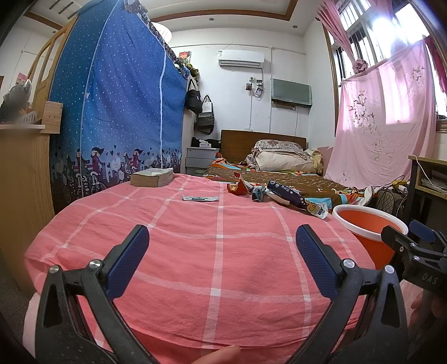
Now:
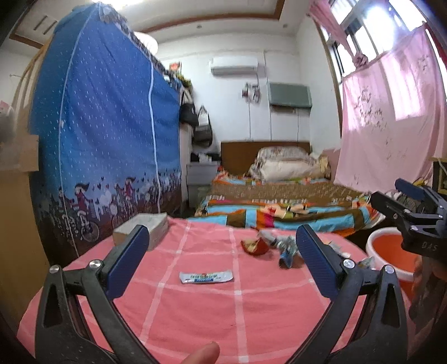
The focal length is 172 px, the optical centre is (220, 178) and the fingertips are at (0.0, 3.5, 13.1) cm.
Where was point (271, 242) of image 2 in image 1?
[250, 188]
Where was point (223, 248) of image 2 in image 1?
[214, 189]
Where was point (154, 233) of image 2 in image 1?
[163, 177]
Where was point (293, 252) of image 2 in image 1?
[263, 191]
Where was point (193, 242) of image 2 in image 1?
[192, 185]
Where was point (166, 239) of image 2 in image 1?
[171, 183]
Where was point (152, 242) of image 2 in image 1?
[161, 183]
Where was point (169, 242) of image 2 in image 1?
[174, 184]
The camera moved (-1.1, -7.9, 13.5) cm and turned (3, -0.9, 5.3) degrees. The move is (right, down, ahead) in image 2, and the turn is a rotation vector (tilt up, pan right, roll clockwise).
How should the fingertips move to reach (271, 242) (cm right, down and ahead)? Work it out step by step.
Match in image 1: (250, 188)
Lens distortion: too large to triangulate
Depth ≈ 29.9 cm
Right of the camera ≈ 9.8 cm
Down from the camera ≈ 12.0 cm
Offset = (right, down, depth) − fingertips = (9.8, 12.0, 29.9) − (0.0, 3.5, 13.1) = (9.8, 8.5, 16.8) cm
Would closing now pinch that exact spot? no
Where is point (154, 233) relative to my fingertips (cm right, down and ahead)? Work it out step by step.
Match in image 1: (163, 177)
Lens distortion: too large to triangulate
Depth ≈ 32.2 cm
Right of the camera ≈ -13.5 cm
Down from the camera ≈ 11.4 cm
Offset = (right, down, depth) − fingertips = (-13.5, 11.4, 32.2) − (0.0, 3.5, 13.1) = (-13.5, 7.9, 19.1) cm
Would closing now pinch that exact spot? no
